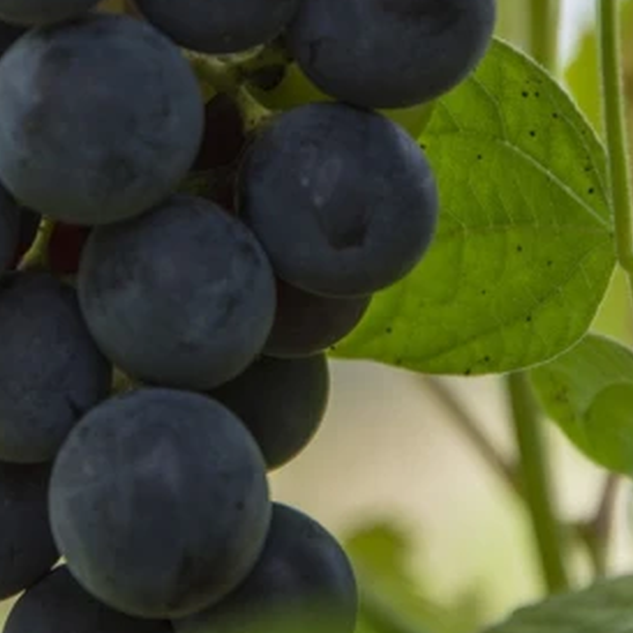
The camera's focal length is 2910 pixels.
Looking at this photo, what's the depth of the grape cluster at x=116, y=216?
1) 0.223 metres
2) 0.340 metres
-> 1
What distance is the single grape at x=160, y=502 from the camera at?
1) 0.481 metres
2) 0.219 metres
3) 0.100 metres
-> 2
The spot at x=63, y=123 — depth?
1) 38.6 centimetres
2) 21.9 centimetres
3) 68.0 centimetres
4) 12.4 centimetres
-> 2
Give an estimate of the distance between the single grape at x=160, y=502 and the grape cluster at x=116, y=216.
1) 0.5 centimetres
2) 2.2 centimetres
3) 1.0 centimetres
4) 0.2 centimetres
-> 2
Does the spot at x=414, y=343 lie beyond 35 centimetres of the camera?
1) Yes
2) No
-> 2
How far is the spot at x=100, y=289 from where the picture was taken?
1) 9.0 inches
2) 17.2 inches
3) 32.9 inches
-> 1
